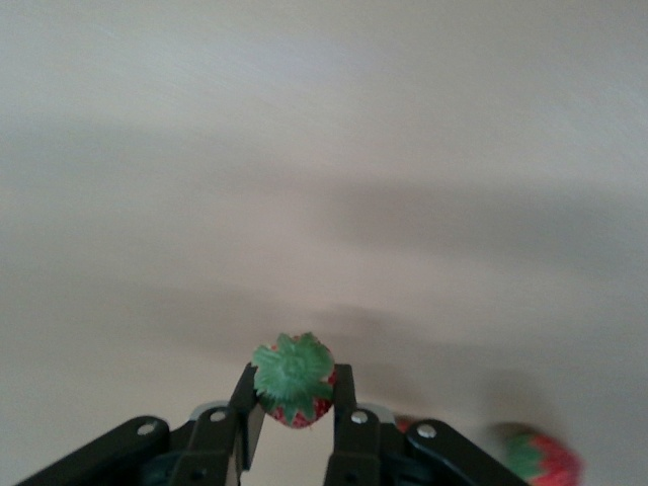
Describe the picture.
A black gripper holds a red strawberry with a green leafy top over a pale surface, with another blurry red and green one at the lower right.

hey which is further back, pixel column 331, row 154 or pixel column 227, row 415
pixel column 331, row 154

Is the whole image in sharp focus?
No, it is somewhat soft overall, and the item at the lower right is especially blurry.

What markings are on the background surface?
The pale surface has soft, blurry grey shadows across it.

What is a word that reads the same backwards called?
It is called a palindrome.

How far off is the strawberry at column 293, row 379 from whoever took this picture (mm)? Number only.
136

Going by depth from the camera, is pixel column 316, row 210 the nearer one relative to pixel column 54, row 393?
yes

